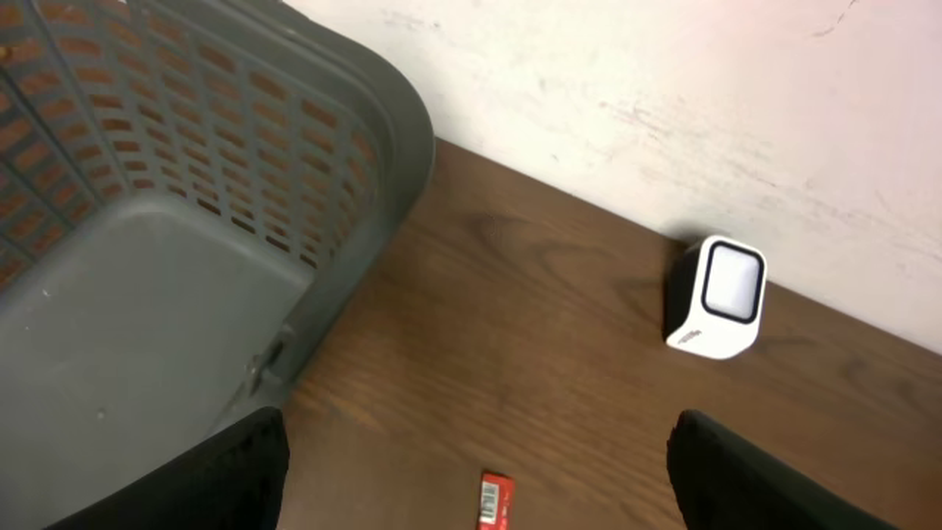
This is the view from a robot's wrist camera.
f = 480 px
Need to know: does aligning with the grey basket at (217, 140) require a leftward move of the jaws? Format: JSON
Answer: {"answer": true}
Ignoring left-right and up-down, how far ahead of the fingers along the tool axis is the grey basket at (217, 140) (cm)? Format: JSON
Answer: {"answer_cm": 31.0}
